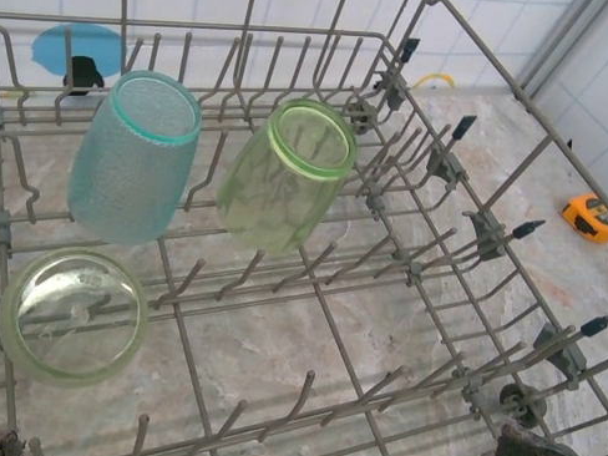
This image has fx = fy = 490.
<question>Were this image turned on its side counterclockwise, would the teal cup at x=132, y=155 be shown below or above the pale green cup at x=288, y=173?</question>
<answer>below</answer>
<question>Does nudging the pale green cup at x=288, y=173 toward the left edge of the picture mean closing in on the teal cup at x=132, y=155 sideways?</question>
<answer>yes</answer>
